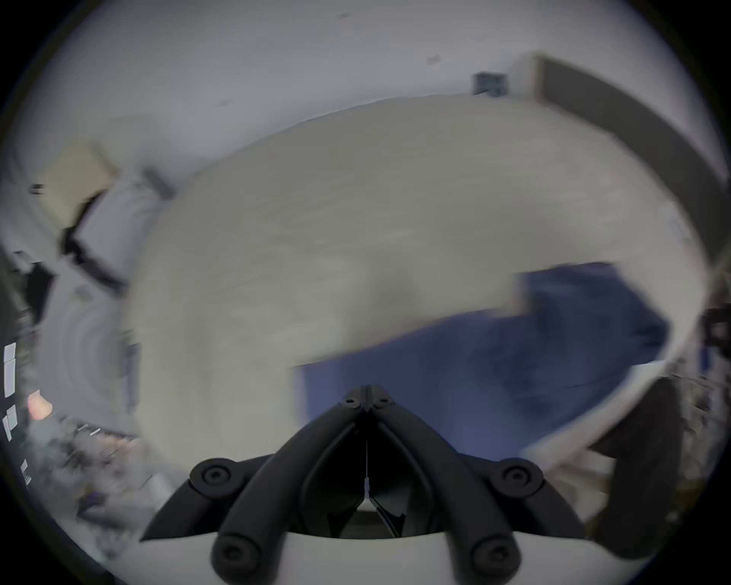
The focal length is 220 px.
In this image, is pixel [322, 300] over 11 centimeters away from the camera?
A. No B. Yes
B
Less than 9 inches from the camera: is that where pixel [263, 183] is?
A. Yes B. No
B
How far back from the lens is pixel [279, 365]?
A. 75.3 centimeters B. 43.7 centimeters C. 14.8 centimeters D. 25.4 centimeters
D
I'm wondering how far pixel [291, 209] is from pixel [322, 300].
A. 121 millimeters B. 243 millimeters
B
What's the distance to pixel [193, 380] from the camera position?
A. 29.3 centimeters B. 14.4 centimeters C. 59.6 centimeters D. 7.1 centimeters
A
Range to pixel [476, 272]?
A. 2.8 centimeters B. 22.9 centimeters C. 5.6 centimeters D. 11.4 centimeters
B
